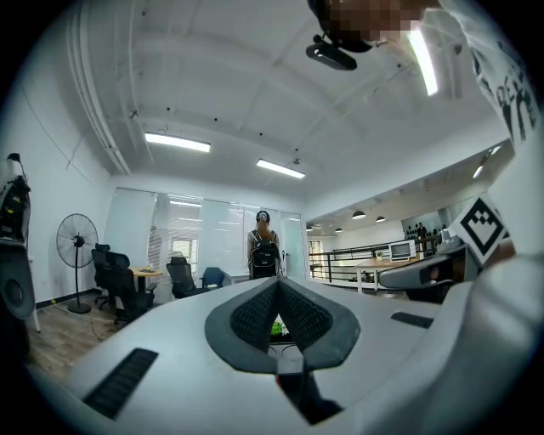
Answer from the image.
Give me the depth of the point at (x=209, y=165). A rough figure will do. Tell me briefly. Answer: The distance between the lens and the point at (x=209, y=165) is 3.1 m.
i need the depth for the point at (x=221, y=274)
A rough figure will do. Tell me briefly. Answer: The z-distance from the camera to the point at (x=221, y=274) is 2.5 m.
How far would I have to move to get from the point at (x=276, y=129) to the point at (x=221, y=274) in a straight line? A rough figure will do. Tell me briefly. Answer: From the point at (x=276, y=129) to the point at (x=221, y=274) it is 3.5 m.
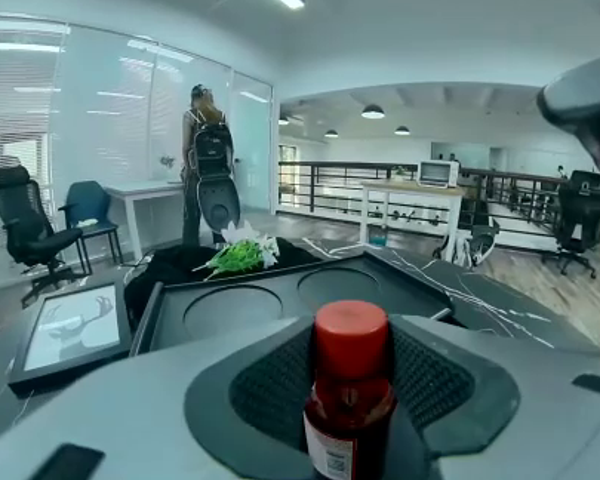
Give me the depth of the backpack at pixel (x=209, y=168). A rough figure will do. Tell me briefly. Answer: The distance between the lens and the backpack at pixel (x=209, y=168) is 1.6 m.
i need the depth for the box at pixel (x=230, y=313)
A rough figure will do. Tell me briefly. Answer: The z-distance from the camera to the box at pixel (x=230, y=313) is 0.2 m.
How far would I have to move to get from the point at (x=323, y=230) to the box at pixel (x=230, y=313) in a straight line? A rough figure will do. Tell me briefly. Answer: From the point at (x=323, y=230) to the box at pixel (x=230, y=313) it is 3.0 m.
